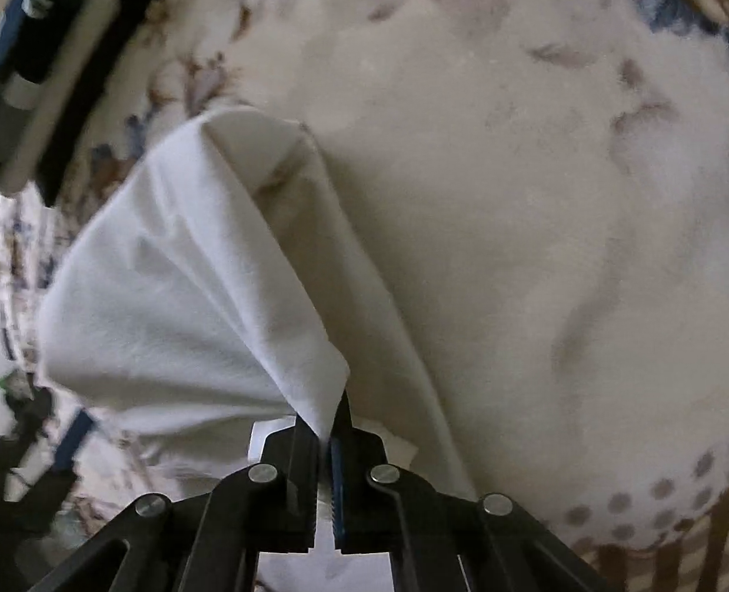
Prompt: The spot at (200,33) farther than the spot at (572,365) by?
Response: around 65 mm

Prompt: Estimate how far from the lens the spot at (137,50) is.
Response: around 209 mm

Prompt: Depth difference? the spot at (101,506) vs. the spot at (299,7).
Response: around 257 mm

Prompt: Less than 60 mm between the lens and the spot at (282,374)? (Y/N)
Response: N

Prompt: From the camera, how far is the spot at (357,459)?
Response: around 85 mm

